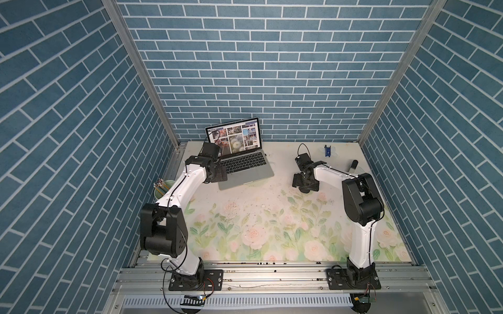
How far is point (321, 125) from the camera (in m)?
1.164
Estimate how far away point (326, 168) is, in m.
0.707
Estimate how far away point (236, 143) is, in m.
1.117
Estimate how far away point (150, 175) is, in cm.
97.9
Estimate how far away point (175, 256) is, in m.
0.465
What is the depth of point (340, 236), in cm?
86.1
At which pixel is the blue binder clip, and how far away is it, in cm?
(328, 150), 117.4 cm
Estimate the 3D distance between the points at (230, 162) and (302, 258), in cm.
61.9
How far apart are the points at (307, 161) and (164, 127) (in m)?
0.846
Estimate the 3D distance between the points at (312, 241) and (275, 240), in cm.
16.4
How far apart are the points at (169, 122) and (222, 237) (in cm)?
72.0
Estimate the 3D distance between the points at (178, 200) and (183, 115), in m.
0.754
